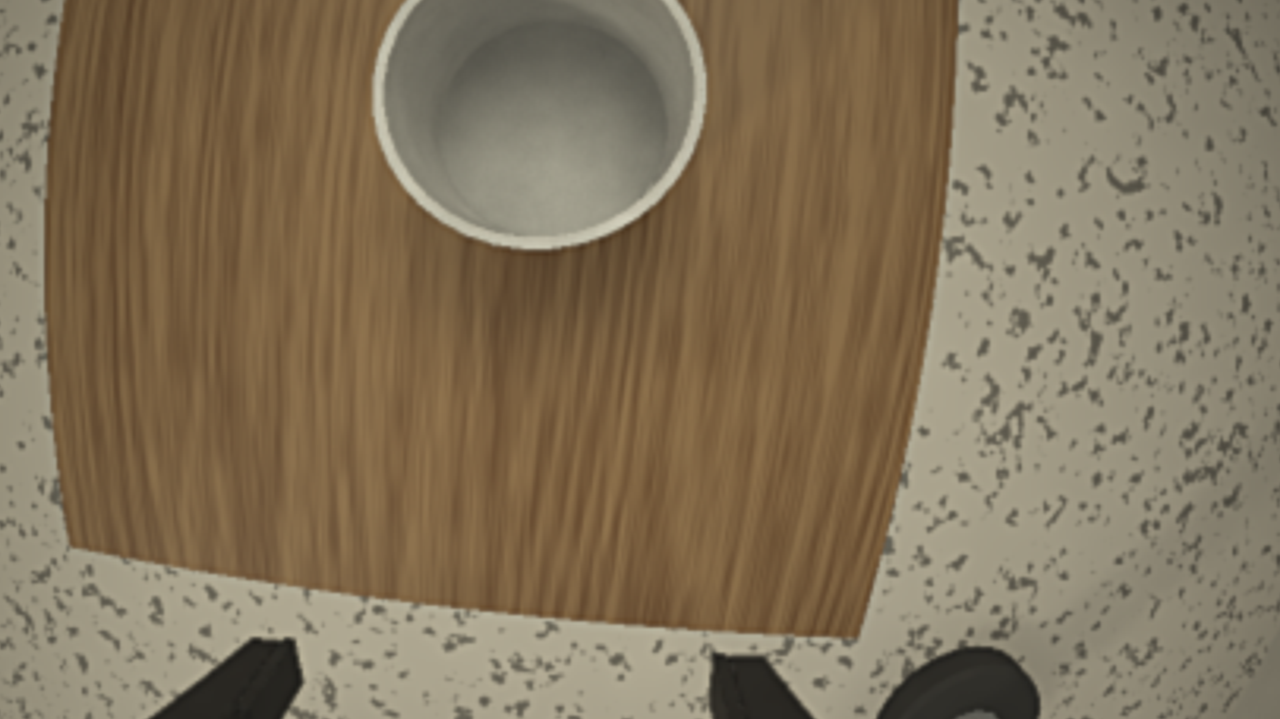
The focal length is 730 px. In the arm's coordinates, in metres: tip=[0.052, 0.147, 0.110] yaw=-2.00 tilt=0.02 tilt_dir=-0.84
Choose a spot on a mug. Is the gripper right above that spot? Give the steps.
Mug: pixel (540, 86)
Where the gripper would land: (555, 403)
Offset right in the image ≈ -0.005 m
Offset up in the image ≈ 0.119 m
Image right, in the arm's axes = (cos(yaw), sin(yaw)) = (cos(-2.00), sin(-2.00)) = (-0.416, -0.909)
Image up, in the arm's axes = (-sin(yaw), cos(yaw)) = (0.909, -0.416)
Move = offset right × image right + offset up × image up = -0.005 × (-0.416, -0.909) + 0.119 × (0.909, -0.416) = (0.110, -0.045) m
Target = tip + move = (0.052, 0.147) + (0.110, -0.045) = (0.162, 0.102) m
Length of the move = √(0.110² + (-0.045)²) = 0.119 m
Lined up (within 0.02 m)? 0.119 ≥ 0.02, so no
